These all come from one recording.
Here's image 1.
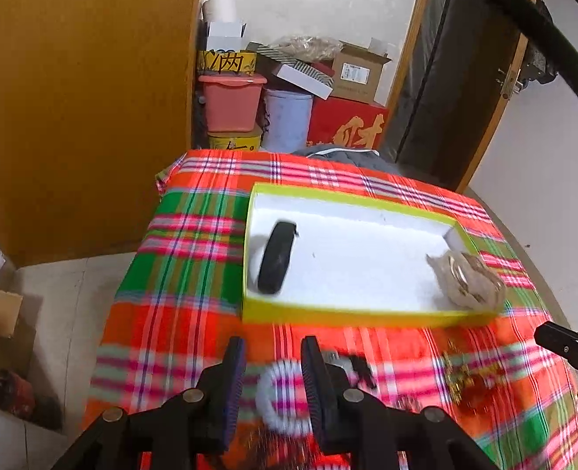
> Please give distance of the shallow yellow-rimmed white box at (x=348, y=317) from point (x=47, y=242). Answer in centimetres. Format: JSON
{"estimate_cm": 98.5}
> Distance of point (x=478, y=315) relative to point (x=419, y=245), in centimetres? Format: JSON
{"estimate_cm": 12.1}
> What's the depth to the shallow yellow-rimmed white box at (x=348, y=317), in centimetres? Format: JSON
{"estimate_cm": 19.5}
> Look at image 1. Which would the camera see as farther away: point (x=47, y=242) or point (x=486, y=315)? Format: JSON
{"estimate": "point (x=47, y=242)"}
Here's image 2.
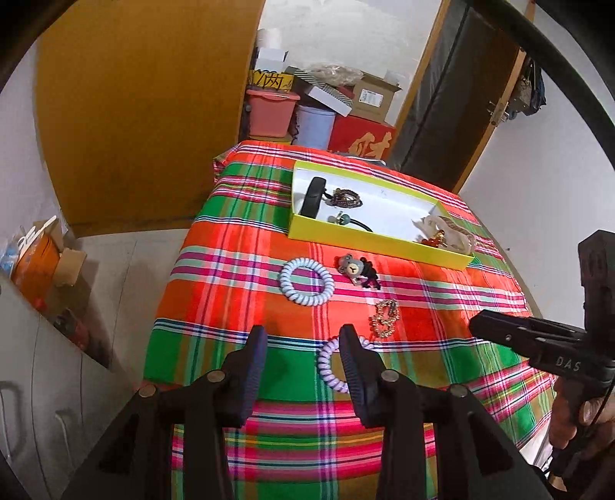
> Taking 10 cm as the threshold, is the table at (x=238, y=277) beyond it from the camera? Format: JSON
{"estimate": true}
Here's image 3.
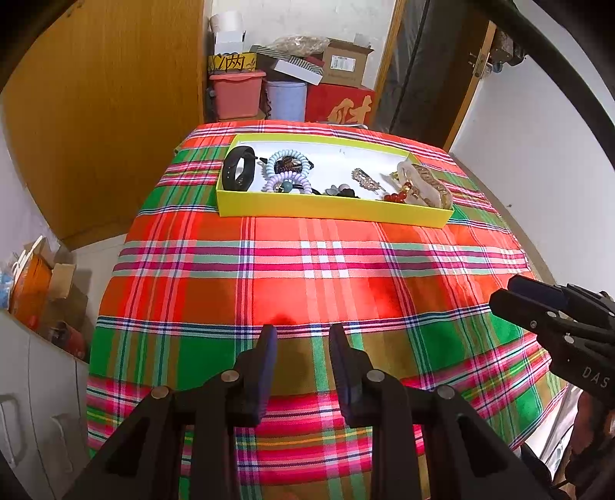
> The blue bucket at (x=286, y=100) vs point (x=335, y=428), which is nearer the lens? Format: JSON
{"estimate": "point (x=335, y=428)"}
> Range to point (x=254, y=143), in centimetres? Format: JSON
{"estimate_cm": 30.6}
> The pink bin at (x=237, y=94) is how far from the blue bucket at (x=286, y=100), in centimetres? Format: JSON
{"estimate_cm": 23.2}
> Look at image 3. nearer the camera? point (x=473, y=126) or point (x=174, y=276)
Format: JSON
{"estimate": "point (x=174, y=276)"}
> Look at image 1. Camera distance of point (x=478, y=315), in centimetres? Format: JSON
{"estimate_cm": 21.4}
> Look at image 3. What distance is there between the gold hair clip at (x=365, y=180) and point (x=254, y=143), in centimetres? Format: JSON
{"estimate_cm": 16.9}
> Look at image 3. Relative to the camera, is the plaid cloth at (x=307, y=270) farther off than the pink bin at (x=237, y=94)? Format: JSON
{"estimate": false}
